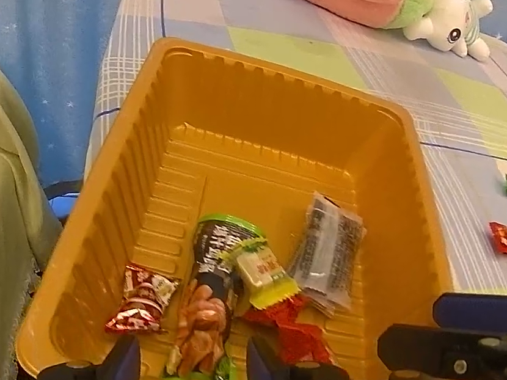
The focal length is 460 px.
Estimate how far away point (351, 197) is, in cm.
35.6
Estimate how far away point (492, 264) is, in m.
0.34
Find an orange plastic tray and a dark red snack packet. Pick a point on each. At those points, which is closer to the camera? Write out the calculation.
Orange plastic tray: pixel (212, 132), depth ≈ 36.7 cm
Dark red snack packet: pixel (147, 292), depth ≈ 25.3 cm
Depths: 25.3 < 36.7
Closer to the camera: dark red snack packet
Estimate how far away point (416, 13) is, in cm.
53.0
